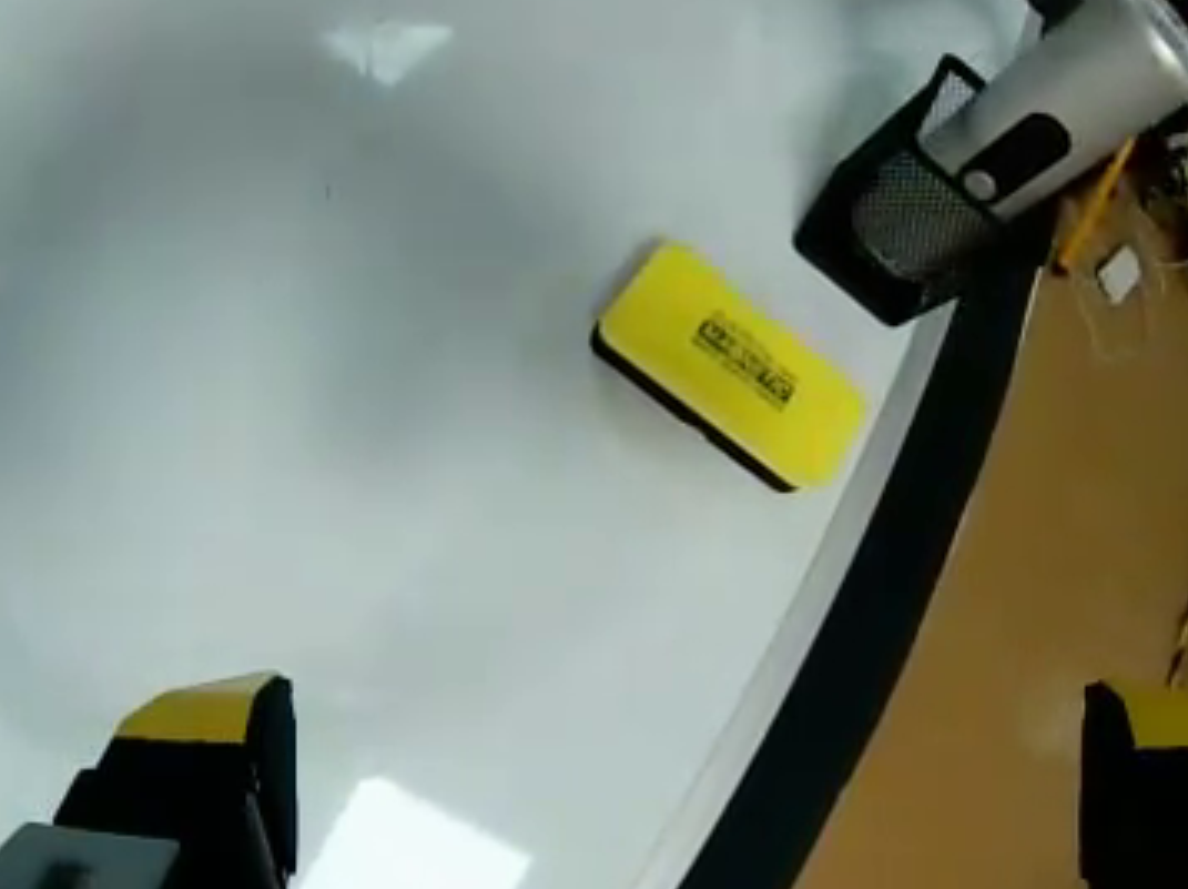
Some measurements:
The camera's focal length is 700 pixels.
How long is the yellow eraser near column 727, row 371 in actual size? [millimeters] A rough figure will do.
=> It's about 111 mm long.
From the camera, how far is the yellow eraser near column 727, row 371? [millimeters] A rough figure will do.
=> The depth is 271 mm.
